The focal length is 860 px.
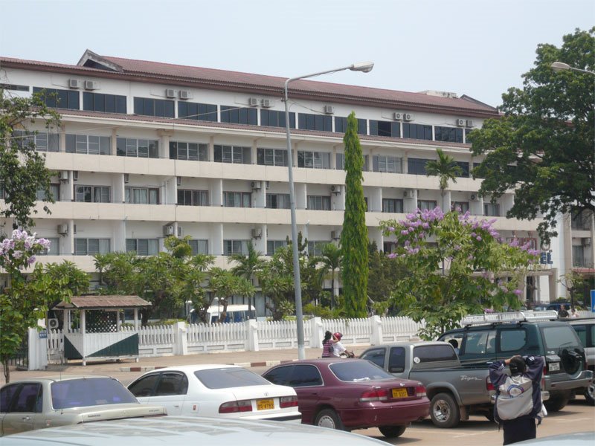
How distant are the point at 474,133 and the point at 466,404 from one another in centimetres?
3946

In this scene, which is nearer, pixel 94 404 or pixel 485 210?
pixel 94 404

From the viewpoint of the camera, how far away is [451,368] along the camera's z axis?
16.5 m

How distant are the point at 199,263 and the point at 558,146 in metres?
21.9

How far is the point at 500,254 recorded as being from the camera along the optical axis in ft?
89.4

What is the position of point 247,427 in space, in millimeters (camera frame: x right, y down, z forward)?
(-231, 939, 3934)

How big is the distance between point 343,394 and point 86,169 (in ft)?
135

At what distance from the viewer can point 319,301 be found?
59.9 meters

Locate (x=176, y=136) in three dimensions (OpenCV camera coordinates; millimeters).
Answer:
(-8091, -5801, 57281)

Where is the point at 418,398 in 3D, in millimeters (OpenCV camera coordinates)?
(2136, 3096, 15125)

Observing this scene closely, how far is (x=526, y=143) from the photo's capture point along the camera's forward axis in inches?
1980

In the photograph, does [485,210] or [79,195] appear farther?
[485,210]

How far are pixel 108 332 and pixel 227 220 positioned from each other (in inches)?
915

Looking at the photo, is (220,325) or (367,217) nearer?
(220,325)

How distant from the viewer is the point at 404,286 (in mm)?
27328

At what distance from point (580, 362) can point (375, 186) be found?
4744cm

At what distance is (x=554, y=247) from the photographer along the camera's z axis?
2943 inches

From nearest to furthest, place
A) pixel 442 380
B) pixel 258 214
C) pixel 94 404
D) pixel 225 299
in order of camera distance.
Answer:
pixel 94 404 → pixel 442 380 → pixel 225 299 → pixel 258 214

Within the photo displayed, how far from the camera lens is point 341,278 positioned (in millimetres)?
59156

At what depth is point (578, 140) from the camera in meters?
48.8

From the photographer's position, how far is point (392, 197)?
6706cm

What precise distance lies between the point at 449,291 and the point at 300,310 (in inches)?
196

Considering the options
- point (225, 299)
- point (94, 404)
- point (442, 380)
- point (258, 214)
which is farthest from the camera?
point (258, 214)
